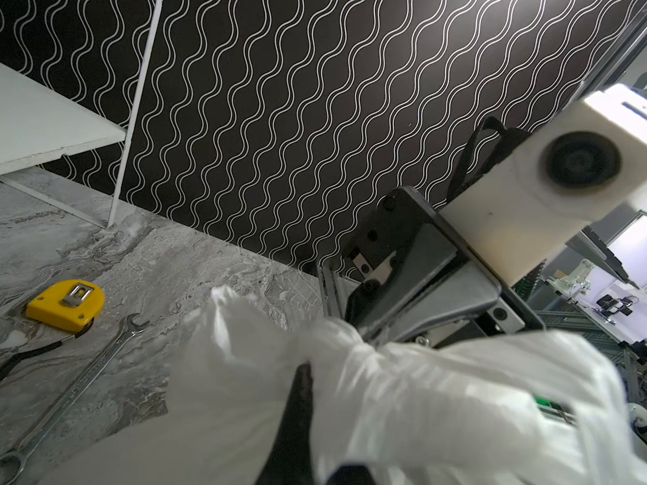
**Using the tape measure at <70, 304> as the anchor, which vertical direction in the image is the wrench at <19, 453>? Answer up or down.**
Down.

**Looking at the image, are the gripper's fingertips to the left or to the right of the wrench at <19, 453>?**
Right.

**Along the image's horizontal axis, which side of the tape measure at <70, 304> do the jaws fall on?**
Right.

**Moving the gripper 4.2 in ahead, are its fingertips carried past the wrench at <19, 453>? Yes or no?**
Yes.

